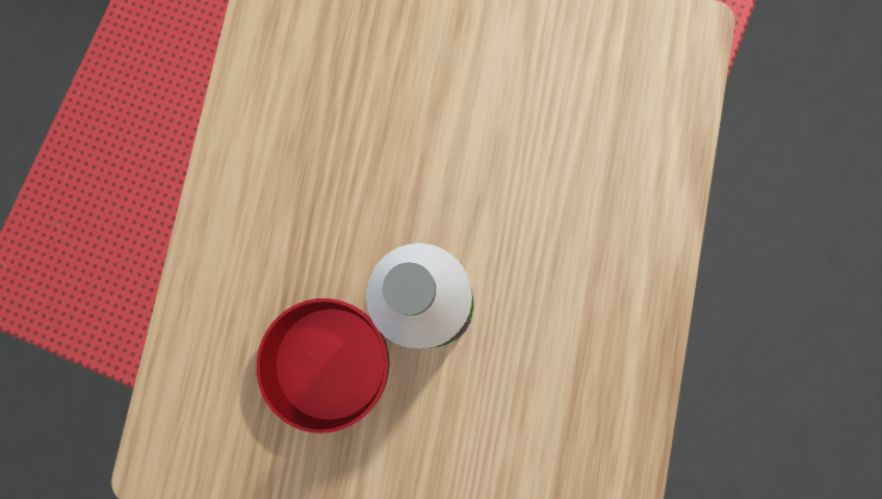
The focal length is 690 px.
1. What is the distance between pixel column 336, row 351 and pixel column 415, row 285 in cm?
20.9
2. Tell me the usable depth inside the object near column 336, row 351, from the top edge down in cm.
3.0
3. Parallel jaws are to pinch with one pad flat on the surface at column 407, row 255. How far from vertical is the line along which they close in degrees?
61
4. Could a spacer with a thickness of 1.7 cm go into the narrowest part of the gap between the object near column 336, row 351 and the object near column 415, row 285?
no
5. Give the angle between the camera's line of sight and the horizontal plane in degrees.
81
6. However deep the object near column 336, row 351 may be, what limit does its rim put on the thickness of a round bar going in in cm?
10.0
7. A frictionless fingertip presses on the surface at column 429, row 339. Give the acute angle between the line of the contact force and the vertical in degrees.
61
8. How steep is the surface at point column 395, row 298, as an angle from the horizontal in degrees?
0
